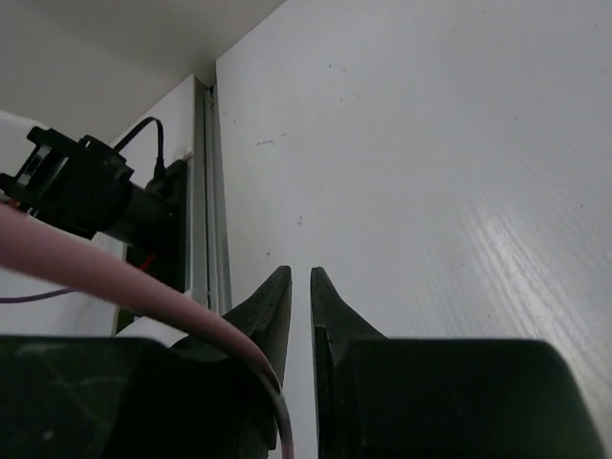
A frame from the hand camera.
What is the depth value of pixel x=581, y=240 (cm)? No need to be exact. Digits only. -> 20
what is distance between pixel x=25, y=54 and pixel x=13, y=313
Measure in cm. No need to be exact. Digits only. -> 39
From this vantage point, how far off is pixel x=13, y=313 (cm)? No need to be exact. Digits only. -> 59
